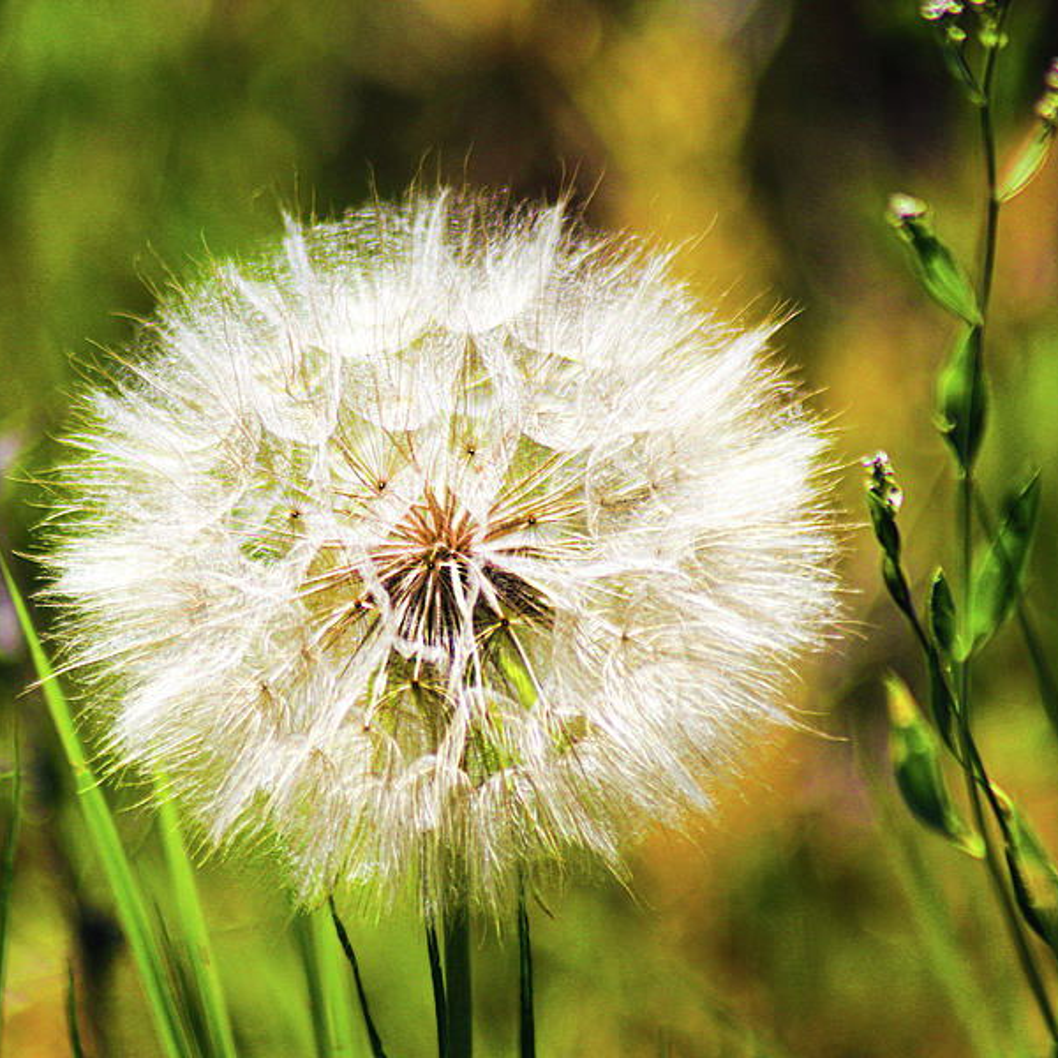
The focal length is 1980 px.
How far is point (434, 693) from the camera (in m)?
0.209
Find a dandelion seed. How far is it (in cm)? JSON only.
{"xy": [443, 552], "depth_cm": 21.9}
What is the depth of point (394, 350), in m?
0.224
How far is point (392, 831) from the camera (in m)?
0.199
